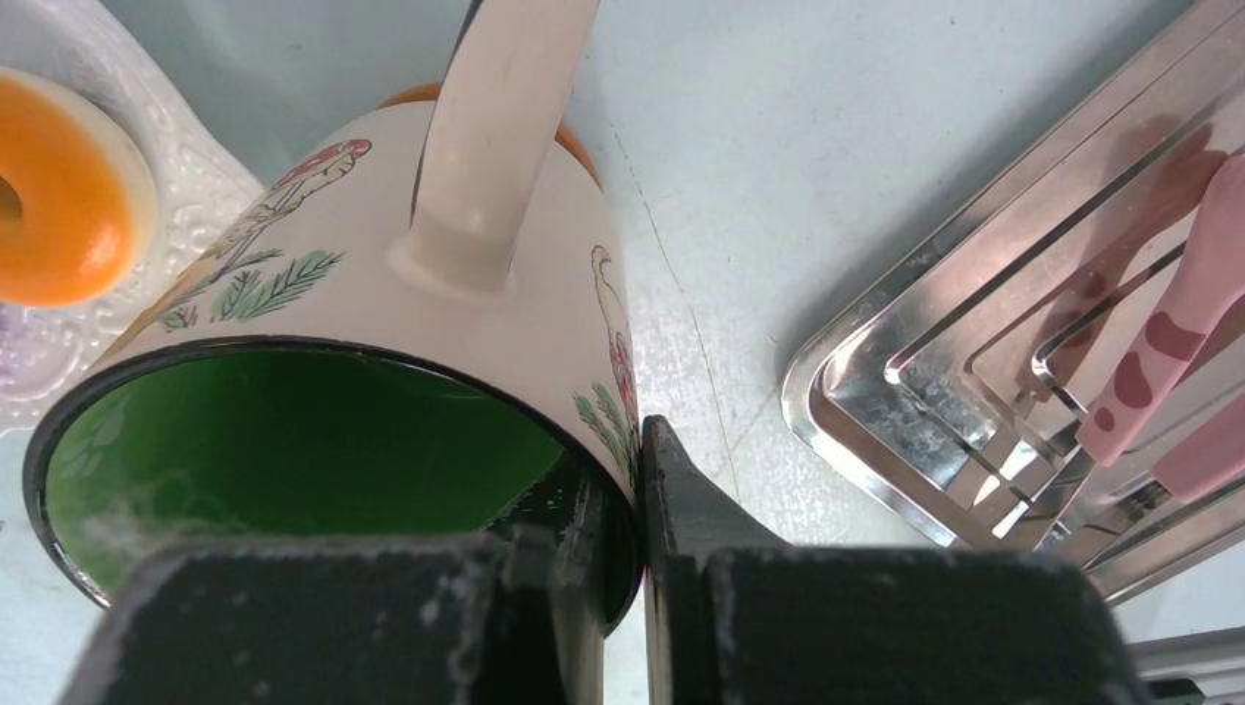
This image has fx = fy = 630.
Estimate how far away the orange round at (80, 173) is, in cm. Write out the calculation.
True span ≈ 6.0 cm
Edge pixels: (80, 96), (80, 303)
Span in the image = 303 − 96 = 207 px
Distance from the camera = focal length × true span ÷ span in the image = 630 × 6.0 ÷ 207 = 18.3 cm
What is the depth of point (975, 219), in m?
0.223
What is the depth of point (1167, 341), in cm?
23.0
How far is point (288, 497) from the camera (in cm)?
14.2
